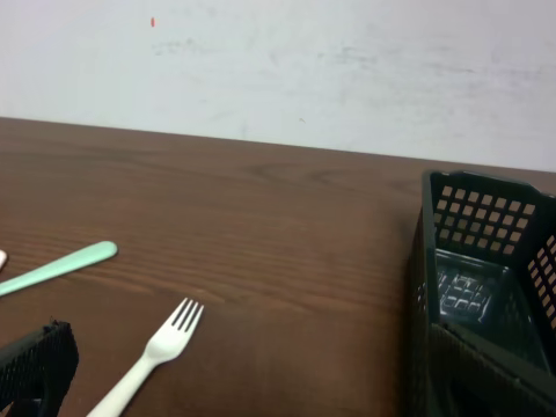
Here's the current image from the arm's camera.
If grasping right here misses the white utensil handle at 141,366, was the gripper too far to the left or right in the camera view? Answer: right
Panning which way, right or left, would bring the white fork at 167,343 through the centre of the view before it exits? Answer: left
